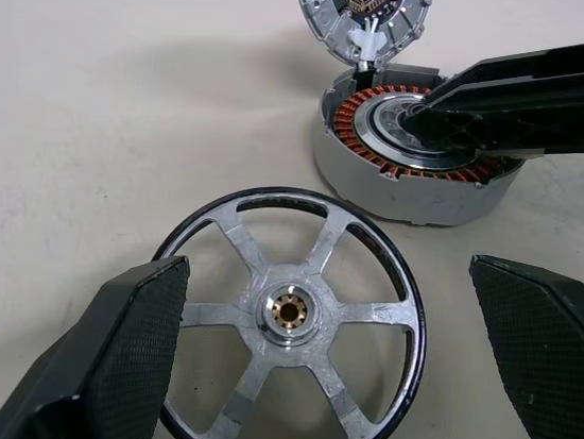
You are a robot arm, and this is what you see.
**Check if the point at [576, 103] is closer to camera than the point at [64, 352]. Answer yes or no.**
No

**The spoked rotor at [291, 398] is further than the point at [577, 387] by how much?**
2.4 inches

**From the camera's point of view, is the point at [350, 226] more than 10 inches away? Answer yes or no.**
No

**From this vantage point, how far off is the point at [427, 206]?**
6.6 inches

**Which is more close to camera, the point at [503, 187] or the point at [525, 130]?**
The point at [525, 130]

